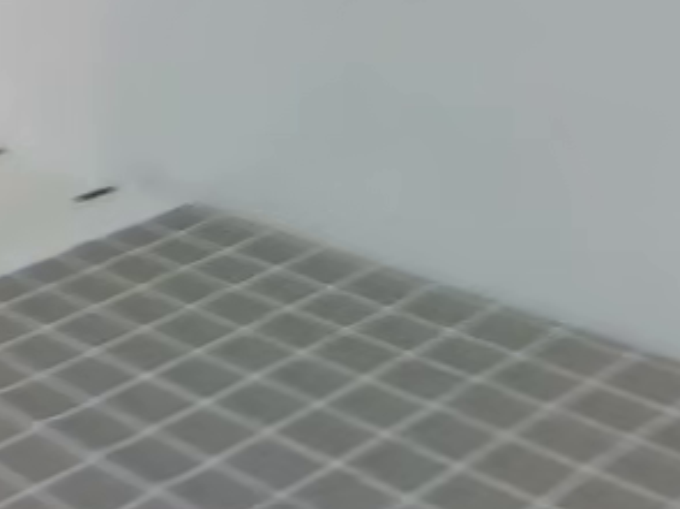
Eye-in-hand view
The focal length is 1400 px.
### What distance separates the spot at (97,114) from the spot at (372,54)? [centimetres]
29.6 cm

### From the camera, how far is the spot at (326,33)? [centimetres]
89.5 cm

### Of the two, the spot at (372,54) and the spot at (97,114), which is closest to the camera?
The spot at (372,54)

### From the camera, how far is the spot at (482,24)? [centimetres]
81.3 cm

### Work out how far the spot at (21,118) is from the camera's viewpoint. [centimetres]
115.9 cm

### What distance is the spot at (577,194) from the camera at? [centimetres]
80.5 cm

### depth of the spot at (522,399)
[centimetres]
75.5 cm

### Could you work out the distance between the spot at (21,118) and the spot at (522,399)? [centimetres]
57.4 cm

